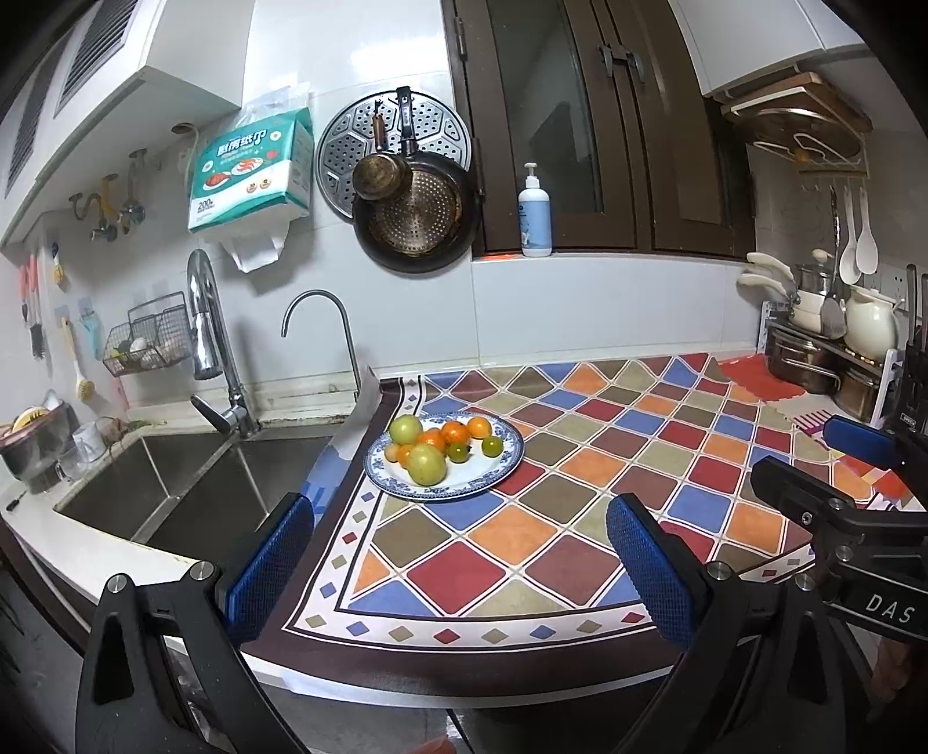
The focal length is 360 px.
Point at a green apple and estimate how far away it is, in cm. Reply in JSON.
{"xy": [427, 467], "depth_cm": 42.2}
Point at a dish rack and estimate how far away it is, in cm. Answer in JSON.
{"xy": [156, 328], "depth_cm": 65.2}
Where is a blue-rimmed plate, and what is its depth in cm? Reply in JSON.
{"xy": [468, 477], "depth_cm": 44.1}
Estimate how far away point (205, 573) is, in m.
0.06
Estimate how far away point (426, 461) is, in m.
0.42
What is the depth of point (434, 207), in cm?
55.0
